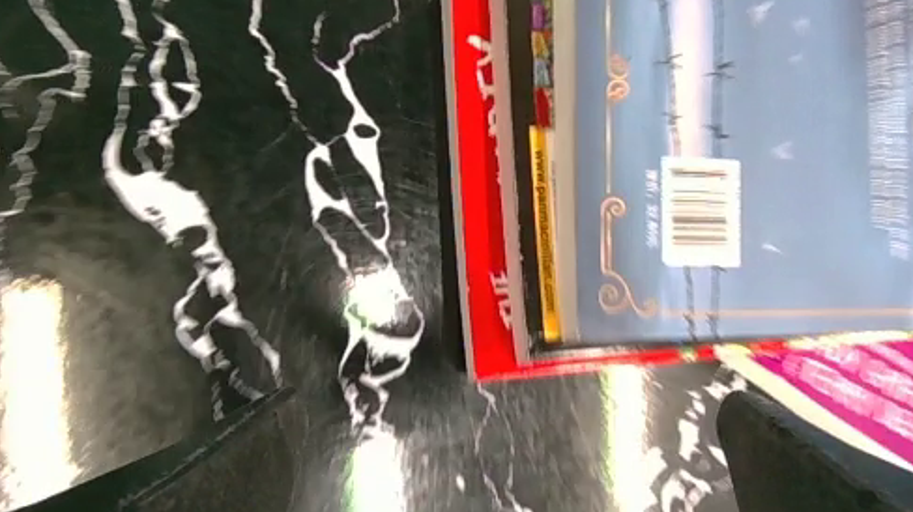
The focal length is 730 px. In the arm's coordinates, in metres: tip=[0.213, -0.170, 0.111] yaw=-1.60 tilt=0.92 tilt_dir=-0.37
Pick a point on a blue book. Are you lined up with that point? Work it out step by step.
Blue book: pixel (839, 79)
Going straight down, the gripper lands at: (401, 371)
Offset right in the image: about 0.116 m
Offset up in the image: about 0.091 m
Image right, in the arm's axes = (cos(yaw), sin(yaw)) = (cos(-1.60), sin(-1.60)) = (-0.029, -1.000)
Image up, in the arm's axes = (-sin(yaw), cos(yaw)) = (1.000, -0.029)
Move = offset right * image right + offset up * image up = 0.116 * (-0.029, -1.000) + 0.091 * (1.000, -0.029) = (0.088, -0.119) m
Goal = tip + move = (0.213, -0.170) + (0.088, -0.119) = (0.301, -0.289) m
Length of the move = sqrt(0.088^2 + (-0.119)^2) = 0.148 m
Lined up (within 0.02 m)? 0.148 >= 0.02, so no
